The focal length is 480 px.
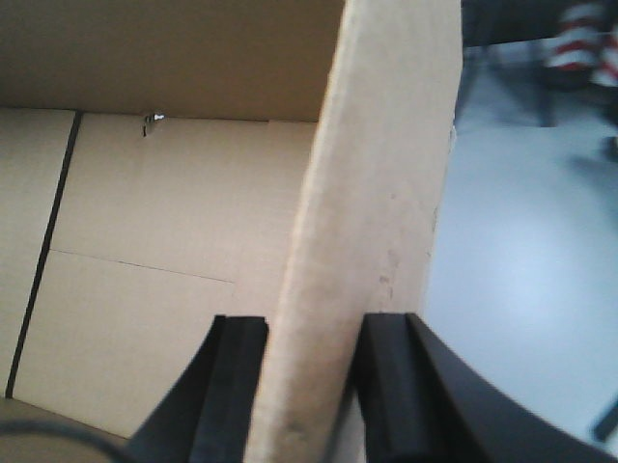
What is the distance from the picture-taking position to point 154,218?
1.291 ft

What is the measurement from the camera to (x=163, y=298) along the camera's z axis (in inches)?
14.55

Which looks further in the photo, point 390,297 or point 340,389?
point 390,297

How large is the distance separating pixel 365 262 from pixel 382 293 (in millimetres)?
24

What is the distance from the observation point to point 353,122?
0.338 ft

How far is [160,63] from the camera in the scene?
0.300 meters

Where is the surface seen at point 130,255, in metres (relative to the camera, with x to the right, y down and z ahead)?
(-0.146, 0.032, 0.392)

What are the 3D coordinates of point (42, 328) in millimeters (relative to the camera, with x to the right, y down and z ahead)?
(-225, 95, 406)

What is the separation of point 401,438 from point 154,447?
38 millimetres

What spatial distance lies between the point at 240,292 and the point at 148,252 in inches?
3.62

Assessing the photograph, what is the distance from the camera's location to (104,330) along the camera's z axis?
14.82 inches

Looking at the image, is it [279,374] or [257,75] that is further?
[257,75]

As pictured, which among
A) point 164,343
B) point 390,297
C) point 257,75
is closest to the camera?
point 390,297

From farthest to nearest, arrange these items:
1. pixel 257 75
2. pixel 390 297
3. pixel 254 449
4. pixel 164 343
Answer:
pixel 164 343
pixel 257 75
pixel 390 297
pixel 254 449

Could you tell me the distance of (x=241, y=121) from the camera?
38.3 centimetres

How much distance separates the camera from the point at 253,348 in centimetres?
9.7

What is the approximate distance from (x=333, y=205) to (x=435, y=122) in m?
0.121

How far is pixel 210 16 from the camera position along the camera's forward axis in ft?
0.832

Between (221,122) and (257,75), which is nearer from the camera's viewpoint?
(257,75)

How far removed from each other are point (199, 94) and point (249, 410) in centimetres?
29.4

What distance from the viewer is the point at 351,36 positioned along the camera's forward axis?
103 mm

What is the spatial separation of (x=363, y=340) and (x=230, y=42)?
20.7 centimetres

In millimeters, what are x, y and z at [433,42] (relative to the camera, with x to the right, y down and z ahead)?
(44, -61, 171)
